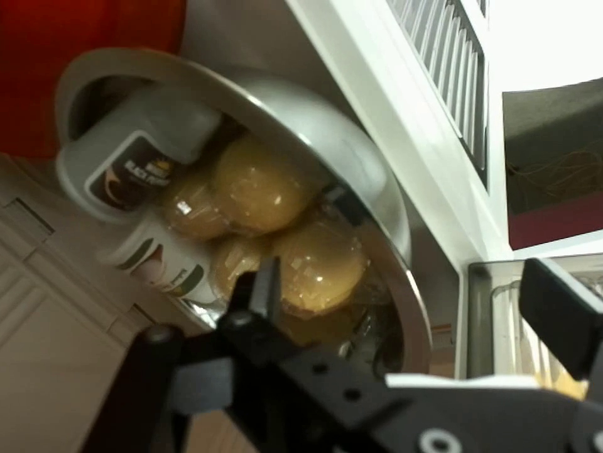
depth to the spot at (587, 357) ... 127 millimetres
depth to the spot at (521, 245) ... 972 millimetres
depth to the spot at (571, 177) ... 1545 millimetres
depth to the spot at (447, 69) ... 321 millimetres
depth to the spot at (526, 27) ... 655 millimetres
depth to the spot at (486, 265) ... 231 millimetres
